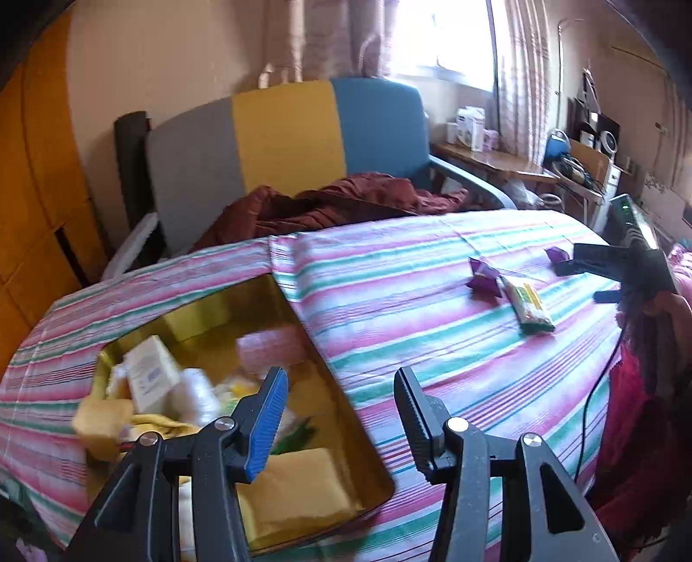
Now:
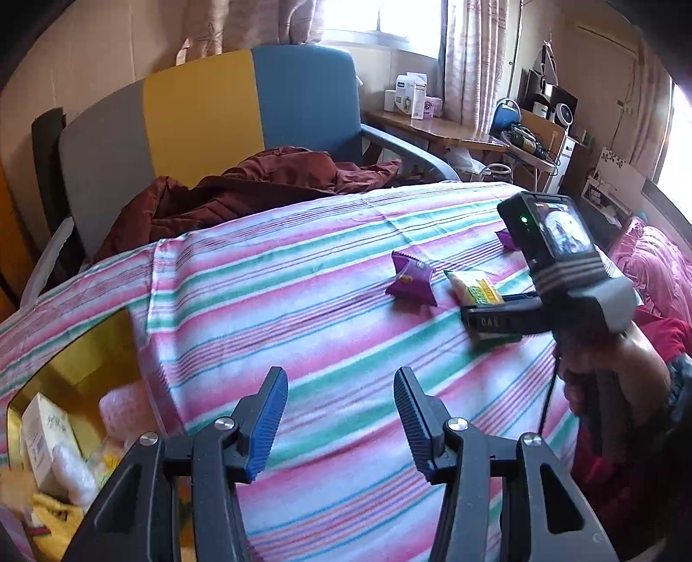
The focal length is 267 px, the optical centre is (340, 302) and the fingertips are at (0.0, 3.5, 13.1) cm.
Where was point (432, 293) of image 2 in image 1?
[498, 289]
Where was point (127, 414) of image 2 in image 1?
[269, 350]
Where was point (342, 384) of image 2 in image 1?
[439, 341]
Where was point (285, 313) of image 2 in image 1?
[393, 293]
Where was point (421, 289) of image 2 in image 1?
[492, 285]
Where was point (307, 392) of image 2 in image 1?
[415, 344]
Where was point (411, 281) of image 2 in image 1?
[485, 278]
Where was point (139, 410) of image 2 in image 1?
[283, 347]
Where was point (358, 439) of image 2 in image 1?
[452, 377]
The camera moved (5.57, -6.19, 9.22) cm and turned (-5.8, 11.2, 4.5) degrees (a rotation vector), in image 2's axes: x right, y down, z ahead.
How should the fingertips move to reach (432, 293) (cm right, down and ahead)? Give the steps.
Same point in image 1: (498, 289)
Lens distortion: too large to triangulate
Depth by eye ≈ 27.2 cm
Right of the camera ≈ 9.8 cm
Down from the camera ≈ -1.0 cm
From the fingertips = (right, down, depth) - fingertips = (9.8, -1.0, 27.2) - (0.0, 3.5, 13.1) = (9.8, -4.5, 14.1) cm
Would the fingertips close on that exact spot? no
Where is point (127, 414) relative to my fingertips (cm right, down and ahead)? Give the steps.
Same point in image 1: (269, 350)
Lens distortion: too large to triangulate
Depth by eye ≈ 14.9 cm
Right of the camera ≈ -17.1 cm
Down from the camera ≈ 9.0 cm
From the fingertips = (right, down, depth) - fingertips = (-17.1, 9.0, 14.9) - (0.0, 3.5, 13.1) = (-17.1, 5.5, 1.8) cm
Would the fingertips close on that exact spot? no
